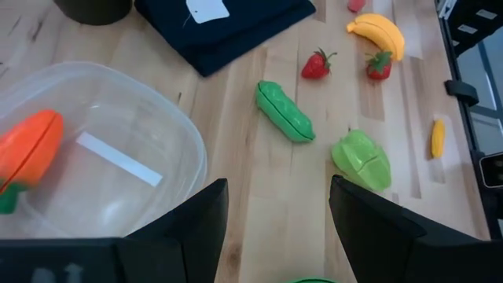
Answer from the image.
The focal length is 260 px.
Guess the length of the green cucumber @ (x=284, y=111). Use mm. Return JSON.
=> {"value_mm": 92}
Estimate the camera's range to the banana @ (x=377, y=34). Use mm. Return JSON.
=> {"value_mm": 383}
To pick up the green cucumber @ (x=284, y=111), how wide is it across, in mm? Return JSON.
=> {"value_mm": 34}
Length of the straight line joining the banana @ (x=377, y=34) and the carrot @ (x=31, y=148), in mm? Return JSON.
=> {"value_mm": 441}
